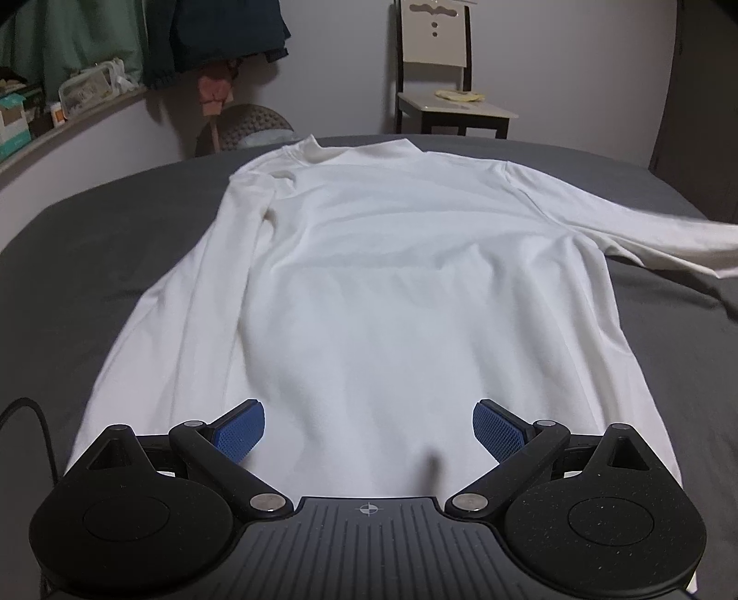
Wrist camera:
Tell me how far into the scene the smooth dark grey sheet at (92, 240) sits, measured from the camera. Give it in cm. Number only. 32.0
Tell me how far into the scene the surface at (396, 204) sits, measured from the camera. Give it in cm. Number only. 34.6
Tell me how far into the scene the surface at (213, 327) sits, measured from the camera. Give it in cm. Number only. 22.0
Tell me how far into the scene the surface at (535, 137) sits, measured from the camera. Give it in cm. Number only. 155.4
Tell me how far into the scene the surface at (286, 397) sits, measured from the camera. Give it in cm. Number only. 19.2
